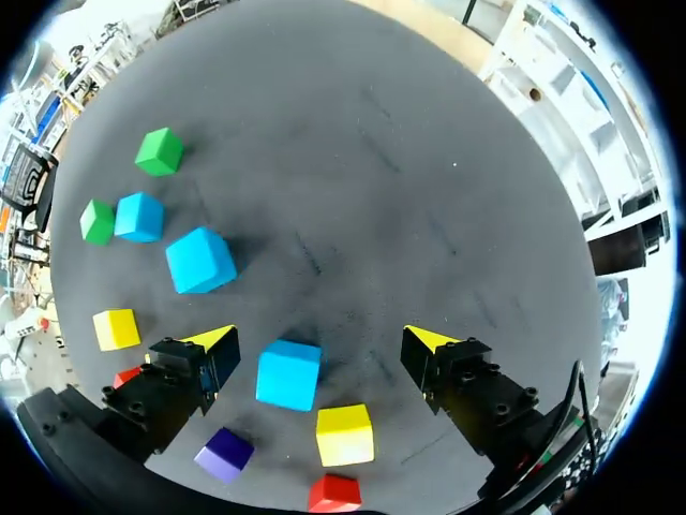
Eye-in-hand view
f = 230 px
Measured from the camera, point (196, 165) is 15.3 cm away.
A straight line from point (355, 383) to the blue cube @ (288, 376) would be 5.0 cm long.
From the lens, the blue cube @ (288, 376) is about 9.7 cm away.
From the viewpoint of this photo, point (215, 203) is 14.7 cm away.
The Euclidean distance from point (235, 191) to point (389, 252) measures 11.3 cm.
Ranking point (251, 246) and point (237, 65) by depth, the farther comes out as point (237, 65).
Point (355, 383) and point (235, 191) differ in depth, and the closer of them is point (355, 383).
